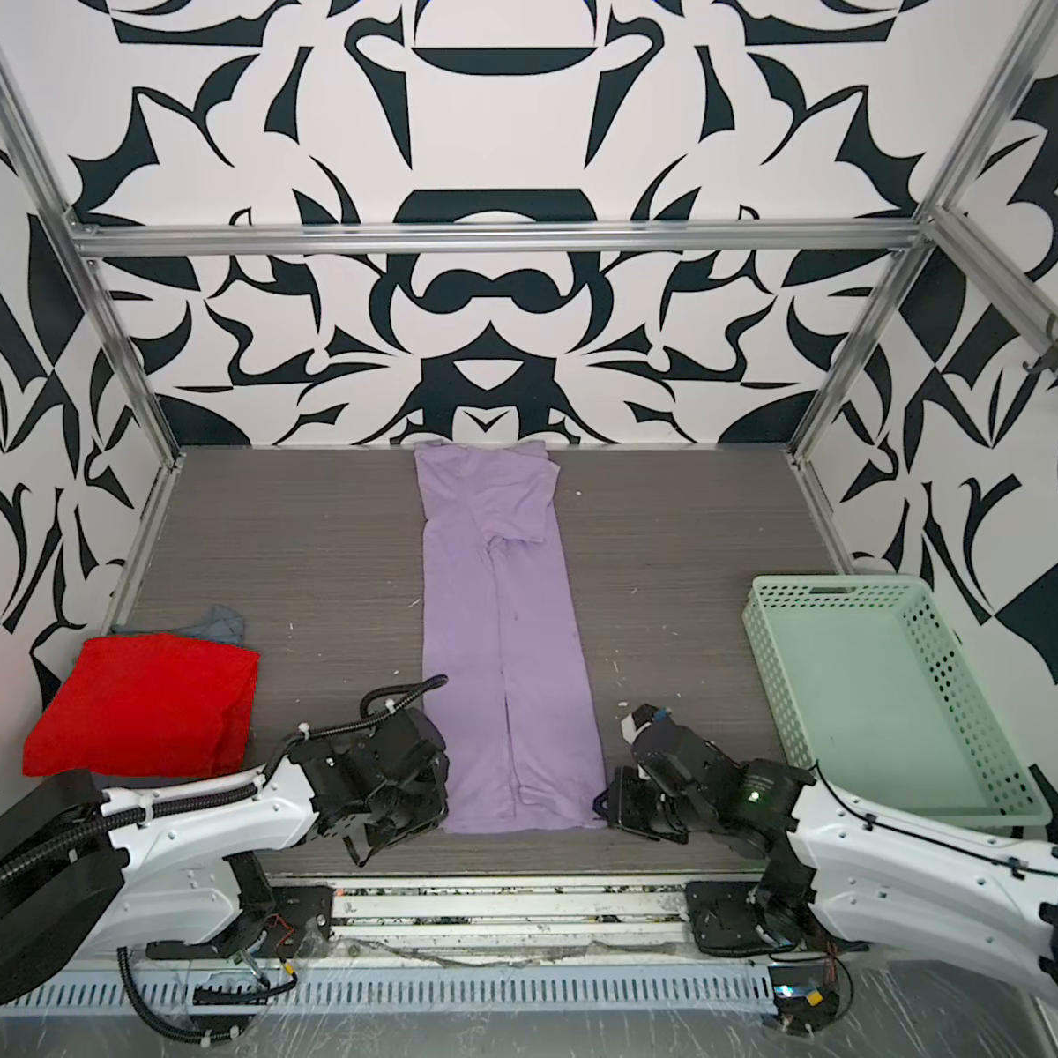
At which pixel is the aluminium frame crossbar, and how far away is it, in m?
(879, 233), 0.982 m
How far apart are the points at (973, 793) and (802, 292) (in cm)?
73.5
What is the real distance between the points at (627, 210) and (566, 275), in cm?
12.4
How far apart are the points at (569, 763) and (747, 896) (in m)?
0.24
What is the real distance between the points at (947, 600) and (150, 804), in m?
0.99
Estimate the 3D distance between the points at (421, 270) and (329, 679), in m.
0.62
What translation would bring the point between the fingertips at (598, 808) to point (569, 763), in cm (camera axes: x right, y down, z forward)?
-3.0, -4.3, 3.4
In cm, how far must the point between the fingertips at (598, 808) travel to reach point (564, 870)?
8.5
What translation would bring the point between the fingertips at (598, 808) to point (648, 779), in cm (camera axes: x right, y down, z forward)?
4.2, -6.4, -7.4
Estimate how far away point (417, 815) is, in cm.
73.7
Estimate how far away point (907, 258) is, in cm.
96.5
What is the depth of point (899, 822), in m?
0.54
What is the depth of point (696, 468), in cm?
125.6
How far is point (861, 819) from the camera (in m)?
0.55
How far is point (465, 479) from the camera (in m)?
1.17
